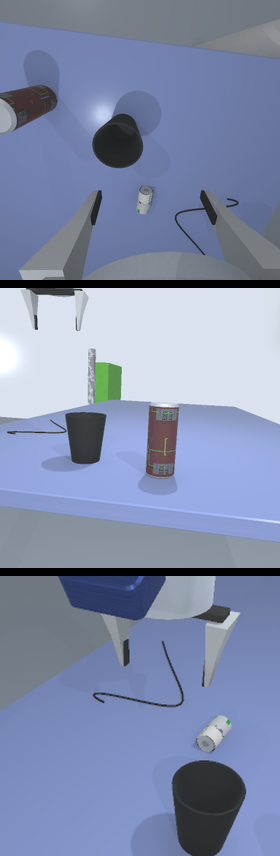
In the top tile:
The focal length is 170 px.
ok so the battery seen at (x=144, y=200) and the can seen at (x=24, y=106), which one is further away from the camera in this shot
battery
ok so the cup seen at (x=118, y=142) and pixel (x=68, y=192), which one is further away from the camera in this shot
pixel (x=68, y=192)
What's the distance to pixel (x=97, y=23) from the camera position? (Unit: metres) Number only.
0.930
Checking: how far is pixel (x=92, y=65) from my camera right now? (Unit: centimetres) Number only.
32.8
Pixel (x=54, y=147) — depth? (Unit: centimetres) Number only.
39.7
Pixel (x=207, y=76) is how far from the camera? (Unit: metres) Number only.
0.336
